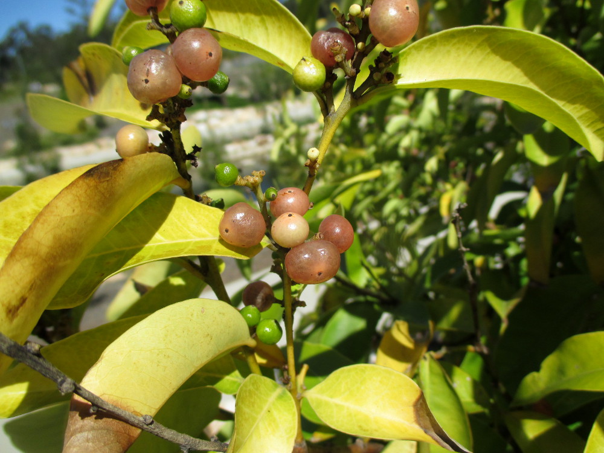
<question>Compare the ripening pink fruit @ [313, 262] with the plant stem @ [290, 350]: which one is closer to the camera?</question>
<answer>ripening pink fruit</answer>
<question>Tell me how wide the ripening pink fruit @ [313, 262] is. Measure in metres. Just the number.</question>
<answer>0.010</answer>
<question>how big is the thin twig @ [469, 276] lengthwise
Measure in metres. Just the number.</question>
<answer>0.054</answer>
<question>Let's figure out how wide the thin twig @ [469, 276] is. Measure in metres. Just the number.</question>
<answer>0.002</answer>
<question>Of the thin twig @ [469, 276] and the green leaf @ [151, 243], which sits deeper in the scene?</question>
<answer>thin twig</answer>
